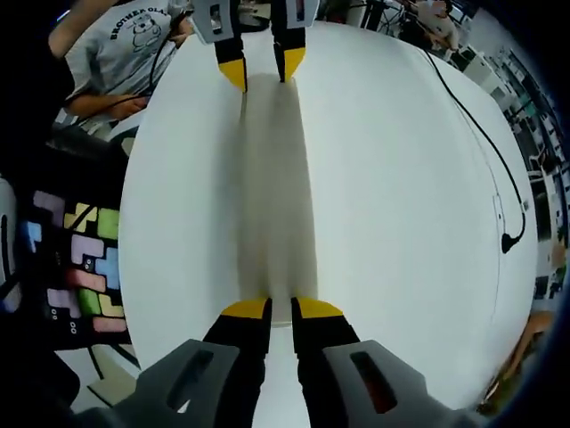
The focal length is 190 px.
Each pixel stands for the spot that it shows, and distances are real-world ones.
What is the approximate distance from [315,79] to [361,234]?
0.645ft

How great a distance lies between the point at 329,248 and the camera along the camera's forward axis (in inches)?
6.06

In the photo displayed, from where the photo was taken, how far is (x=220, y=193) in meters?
0.162

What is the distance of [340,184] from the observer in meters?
0.166

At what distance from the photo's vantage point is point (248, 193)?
14.5 centimetres

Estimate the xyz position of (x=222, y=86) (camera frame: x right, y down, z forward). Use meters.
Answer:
(-0.078, -0.162, 0.192)

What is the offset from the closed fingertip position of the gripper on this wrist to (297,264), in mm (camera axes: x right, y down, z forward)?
(0, -18, 7)

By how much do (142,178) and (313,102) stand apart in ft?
0.697

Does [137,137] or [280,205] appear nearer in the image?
[280,205]

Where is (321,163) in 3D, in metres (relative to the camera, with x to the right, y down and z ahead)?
(0.036, -0.047, 0.169)

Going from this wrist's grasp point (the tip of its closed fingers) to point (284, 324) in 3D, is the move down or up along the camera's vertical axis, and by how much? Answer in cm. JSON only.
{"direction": "down", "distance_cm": 2.6}

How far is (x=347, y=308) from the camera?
143 millimetres

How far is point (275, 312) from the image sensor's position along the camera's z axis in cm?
12.2

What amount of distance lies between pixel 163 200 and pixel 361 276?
0.659 feet

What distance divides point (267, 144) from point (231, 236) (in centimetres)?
8.4

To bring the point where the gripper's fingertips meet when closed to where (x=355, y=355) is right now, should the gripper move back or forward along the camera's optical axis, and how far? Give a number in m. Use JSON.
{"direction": "back", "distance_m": 0.076}

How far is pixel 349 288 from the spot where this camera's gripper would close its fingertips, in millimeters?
51

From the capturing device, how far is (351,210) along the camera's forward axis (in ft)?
0.527

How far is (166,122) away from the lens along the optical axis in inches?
7.13

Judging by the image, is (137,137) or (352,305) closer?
(352,305)

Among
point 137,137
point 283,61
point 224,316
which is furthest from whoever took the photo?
point 137,137

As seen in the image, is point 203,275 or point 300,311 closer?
point 300,311

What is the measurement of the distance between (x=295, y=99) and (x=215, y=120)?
0.290 feet

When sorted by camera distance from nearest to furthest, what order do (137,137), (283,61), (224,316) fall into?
1. (224,316)
2. (283,61)
3. (137,137)

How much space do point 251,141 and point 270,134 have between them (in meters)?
0.017

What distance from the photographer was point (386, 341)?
0.135 metres

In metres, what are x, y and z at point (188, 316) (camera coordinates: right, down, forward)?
(-0.087, 0.095, 0.139)
